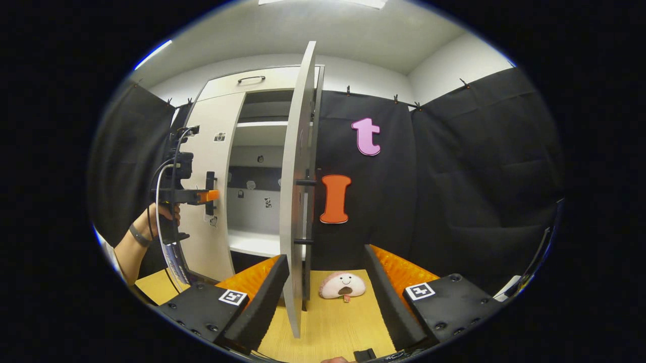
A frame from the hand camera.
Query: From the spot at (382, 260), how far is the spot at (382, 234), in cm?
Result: 92.9 cm
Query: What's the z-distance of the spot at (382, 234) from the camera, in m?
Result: 0.939 m
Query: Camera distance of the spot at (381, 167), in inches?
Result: 37.7 in
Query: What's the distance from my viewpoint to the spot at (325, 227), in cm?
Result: 93.2 cm
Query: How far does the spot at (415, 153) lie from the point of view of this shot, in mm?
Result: 966 mm
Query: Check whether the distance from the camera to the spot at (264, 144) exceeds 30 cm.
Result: yes
